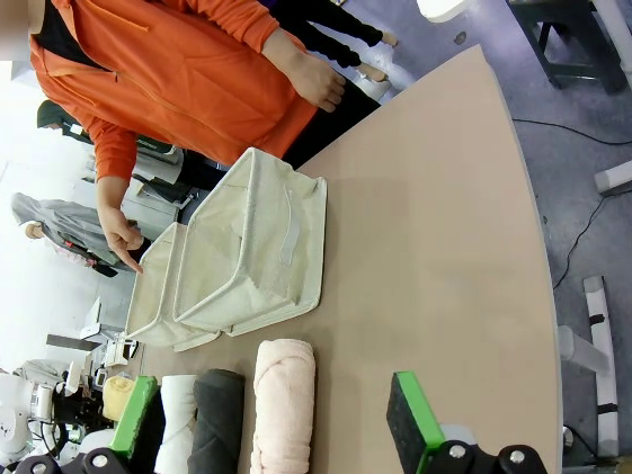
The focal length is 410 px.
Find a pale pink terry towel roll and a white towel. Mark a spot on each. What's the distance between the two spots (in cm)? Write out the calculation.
Pale pink terry towel roll: pixel (284, 385), depth ≈ 48.0 cm
White towel: pixel (176, 387), depth ≈ 78.2 cm
Offset across the image ≈ 23.5 cm
Depth offset = 78.2 − 48.0 = 30.2 cm
Straight-line distance = √(offset across the image² + depth offset²) = √(23.5² + 30.2²) = 38.3 cm
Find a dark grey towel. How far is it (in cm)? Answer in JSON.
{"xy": [219, 388], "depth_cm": 63.5}
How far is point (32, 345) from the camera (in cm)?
462.2
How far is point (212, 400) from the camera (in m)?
0.629
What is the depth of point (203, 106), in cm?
69.4
